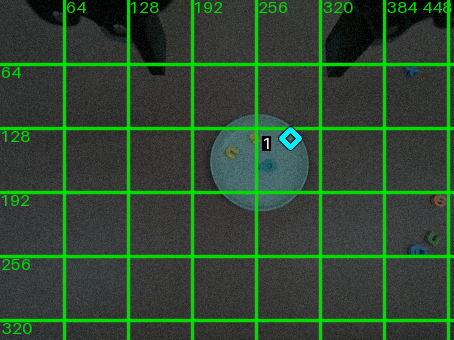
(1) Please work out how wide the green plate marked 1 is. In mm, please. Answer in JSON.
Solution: {"result_mm": 201}
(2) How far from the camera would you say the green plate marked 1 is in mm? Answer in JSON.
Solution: {"result_mm": 579}
